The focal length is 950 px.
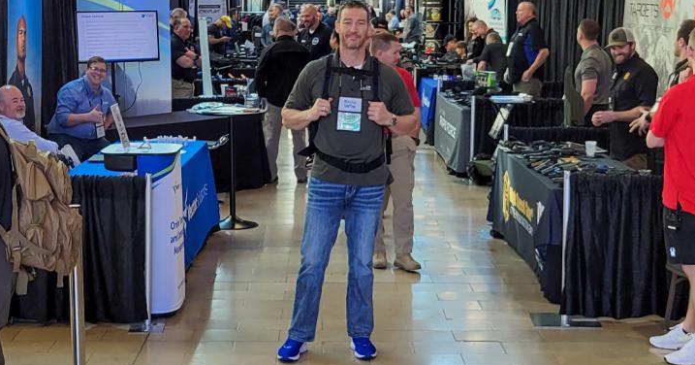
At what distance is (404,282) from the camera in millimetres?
5780

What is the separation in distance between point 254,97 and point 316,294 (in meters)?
3.71

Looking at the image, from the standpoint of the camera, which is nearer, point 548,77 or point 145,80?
point 145,80

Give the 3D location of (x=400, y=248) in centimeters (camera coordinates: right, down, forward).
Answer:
(34, 42, 603)

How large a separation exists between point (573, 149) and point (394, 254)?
1354mm

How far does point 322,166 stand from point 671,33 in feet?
16.8

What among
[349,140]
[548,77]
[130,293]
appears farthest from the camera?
[548,77]

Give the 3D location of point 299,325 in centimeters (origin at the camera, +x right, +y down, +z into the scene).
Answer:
(-22, 66, 435)

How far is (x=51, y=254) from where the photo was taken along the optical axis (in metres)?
3.25

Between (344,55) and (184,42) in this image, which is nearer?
(344,55)

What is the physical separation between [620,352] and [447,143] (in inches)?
212

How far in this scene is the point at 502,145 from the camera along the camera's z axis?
664cm

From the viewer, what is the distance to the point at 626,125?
635 cm

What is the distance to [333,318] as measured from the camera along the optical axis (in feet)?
16.7

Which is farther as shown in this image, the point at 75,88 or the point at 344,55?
the point at 75,88

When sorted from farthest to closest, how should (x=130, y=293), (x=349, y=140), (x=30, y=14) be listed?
1. (x=30, y=14)
2. (x=130, y=293)
3. (x=349, y=140)

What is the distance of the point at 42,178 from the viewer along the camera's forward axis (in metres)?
3.16

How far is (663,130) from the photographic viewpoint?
4.34 m

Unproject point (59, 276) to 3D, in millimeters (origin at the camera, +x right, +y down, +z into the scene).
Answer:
(-1027, 334, 3388)

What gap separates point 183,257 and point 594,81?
11.6 feet

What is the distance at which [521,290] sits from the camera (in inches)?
222

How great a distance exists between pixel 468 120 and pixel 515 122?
1.42 feet

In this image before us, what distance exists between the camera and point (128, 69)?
7.90 m
